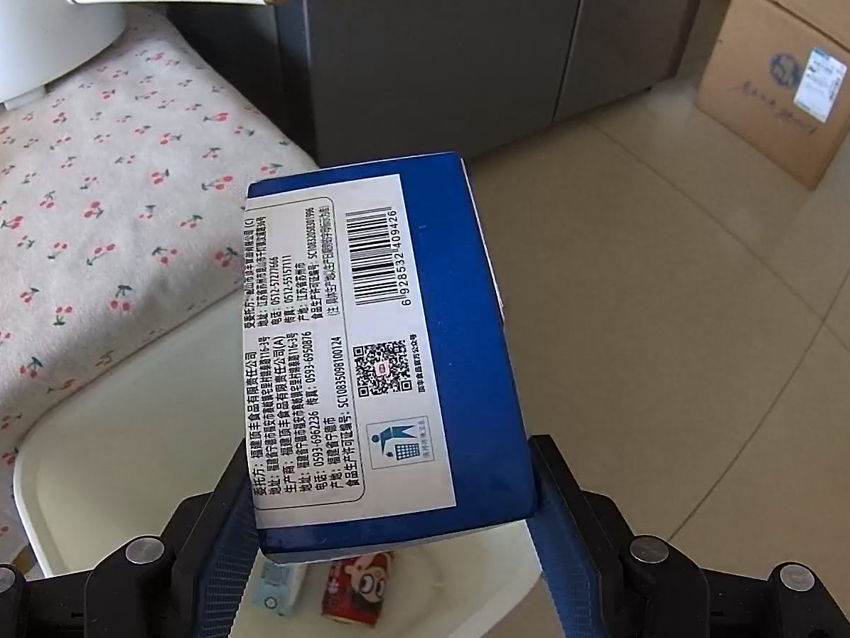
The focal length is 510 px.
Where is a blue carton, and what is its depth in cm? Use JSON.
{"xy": [386, 433], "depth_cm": 9.3}
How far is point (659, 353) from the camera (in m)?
0.57
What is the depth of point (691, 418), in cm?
51.9
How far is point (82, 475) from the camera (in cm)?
25.8
